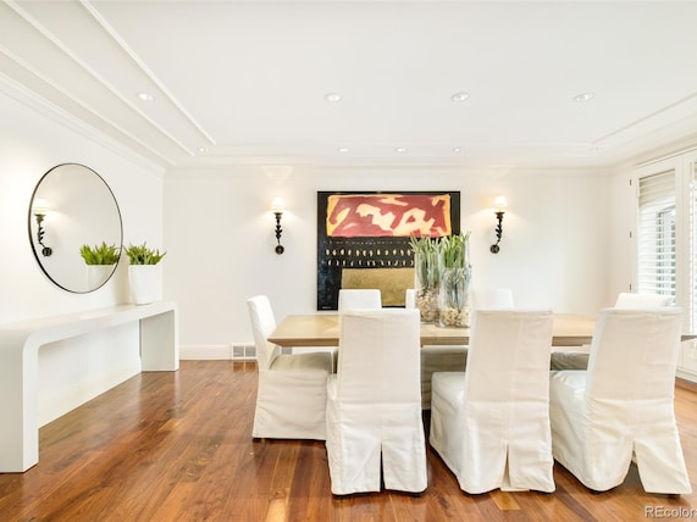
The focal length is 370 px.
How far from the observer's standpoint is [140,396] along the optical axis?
3.28 metres

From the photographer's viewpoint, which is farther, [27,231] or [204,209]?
[204,209]

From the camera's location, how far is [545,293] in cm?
483

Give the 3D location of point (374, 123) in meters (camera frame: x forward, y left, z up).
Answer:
(3.28, -0.22, 1.21)

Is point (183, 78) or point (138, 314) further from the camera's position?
point (138, 314)

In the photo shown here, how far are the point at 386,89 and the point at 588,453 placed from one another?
250 cm

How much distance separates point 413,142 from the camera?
3778mm

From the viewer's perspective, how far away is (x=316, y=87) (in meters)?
2.59

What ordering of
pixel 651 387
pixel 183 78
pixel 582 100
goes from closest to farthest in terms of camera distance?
pixel 651 387 < pixel 183 78 < pixel 582 100

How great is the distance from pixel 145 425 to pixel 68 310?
3.76 feet

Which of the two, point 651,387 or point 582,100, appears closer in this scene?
point 651,387

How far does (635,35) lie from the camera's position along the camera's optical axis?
2.10 meters

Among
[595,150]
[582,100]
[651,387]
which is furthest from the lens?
[595,150]

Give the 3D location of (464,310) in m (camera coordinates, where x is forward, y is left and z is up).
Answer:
(2.56, -0.78, -0.34)

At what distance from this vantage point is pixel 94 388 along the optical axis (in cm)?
322

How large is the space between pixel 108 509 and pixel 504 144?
426 centimetres

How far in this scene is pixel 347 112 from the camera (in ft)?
9.97

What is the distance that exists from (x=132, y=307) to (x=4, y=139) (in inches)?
64.0

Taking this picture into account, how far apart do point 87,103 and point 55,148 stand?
45cm

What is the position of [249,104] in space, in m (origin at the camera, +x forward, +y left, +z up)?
(2.85, 0.77, 1.21)

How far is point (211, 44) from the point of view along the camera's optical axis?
81.3 inches

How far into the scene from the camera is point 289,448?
244 cm

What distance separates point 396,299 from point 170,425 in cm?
281
